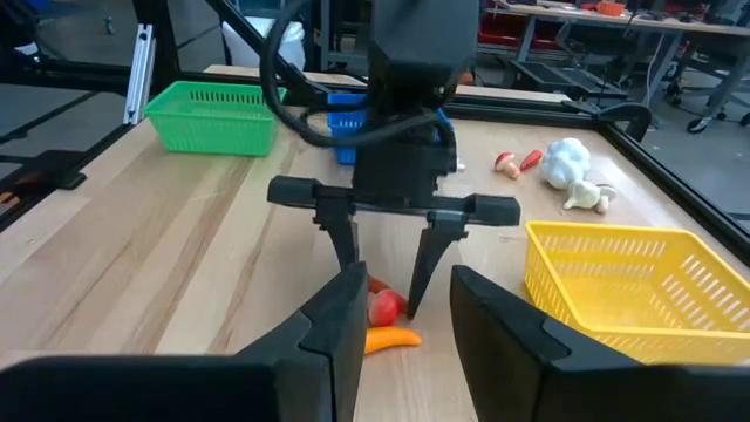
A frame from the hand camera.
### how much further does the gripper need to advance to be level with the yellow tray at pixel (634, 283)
20.4 centimeters

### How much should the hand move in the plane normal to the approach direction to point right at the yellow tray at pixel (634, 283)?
right 22.4 centimeters; down 12.4 centimeters

